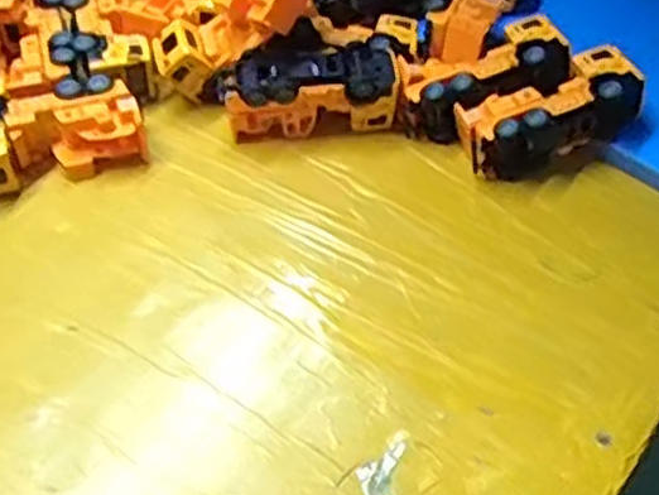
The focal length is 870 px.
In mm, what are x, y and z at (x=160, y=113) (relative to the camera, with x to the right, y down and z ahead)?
(-105, -84, 548)

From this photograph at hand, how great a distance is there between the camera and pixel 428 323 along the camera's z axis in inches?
17.65

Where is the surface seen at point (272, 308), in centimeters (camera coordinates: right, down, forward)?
(-3.0, 3.2, 45.4)

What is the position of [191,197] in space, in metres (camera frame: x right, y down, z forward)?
(-0.079, -0.029, 0.504)

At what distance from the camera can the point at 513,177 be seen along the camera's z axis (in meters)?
0.522

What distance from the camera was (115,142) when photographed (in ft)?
1.669

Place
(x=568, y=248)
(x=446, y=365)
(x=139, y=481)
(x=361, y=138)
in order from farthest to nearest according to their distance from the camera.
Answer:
1. (x=361, y=138)
2. (x=568, y=248)
3. (x=446, y=365)
4. (x=139, y=481)

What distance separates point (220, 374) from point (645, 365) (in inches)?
8.40

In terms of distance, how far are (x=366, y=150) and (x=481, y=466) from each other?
0.215 metres

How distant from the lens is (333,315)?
0.452 meters

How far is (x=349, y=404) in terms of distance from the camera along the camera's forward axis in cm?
41.9

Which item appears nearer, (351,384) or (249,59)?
(351,384)

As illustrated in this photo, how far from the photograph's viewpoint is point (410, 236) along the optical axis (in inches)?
19.29

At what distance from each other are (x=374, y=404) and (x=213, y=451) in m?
0.079

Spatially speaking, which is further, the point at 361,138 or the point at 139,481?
the point at 361,138

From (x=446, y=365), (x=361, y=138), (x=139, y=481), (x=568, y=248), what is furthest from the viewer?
(x=361, y=138)

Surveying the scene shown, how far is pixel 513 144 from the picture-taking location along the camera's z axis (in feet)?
1.670

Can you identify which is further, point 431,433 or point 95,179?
point 95,179

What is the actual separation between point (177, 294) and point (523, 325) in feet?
0.596

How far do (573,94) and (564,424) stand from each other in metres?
0.197

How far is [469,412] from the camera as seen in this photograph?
1.368 feet

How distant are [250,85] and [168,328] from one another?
160 mm

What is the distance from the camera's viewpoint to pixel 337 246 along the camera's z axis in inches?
19.00
